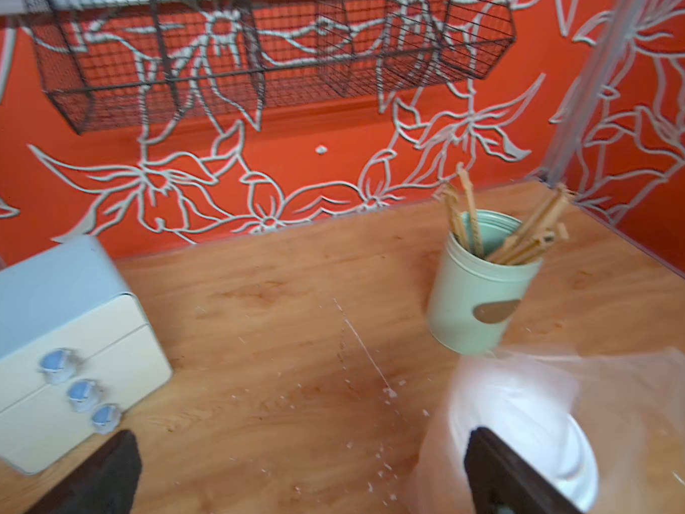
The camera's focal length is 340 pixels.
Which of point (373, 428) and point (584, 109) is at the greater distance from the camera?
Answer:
Point (584, 109)
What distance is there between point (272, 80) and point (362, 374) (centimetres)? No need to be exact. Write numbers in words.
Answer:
Forty-three centimetres
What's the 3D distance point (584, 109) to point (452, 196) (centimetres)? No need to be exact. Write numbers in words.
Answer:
Fifty-seven centimetres
